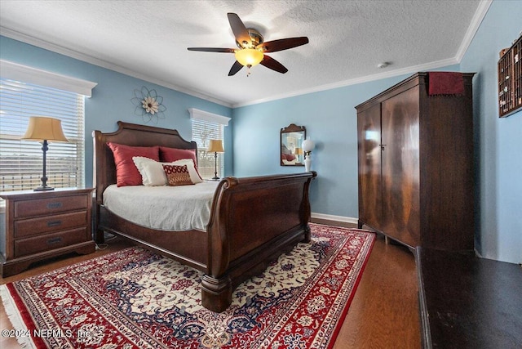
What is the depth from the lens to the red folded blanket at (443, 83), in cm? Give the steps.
Opposite edges: (428, 83), (464, 83)
Real size across the view ≈ 35.2 cm
Size in the image = 464 − 428 = 36 px
Focal length ≈ 220 px
Distance = focal length × real size / size in the image = 220 × 35.2 / 36 = 215.1 cm
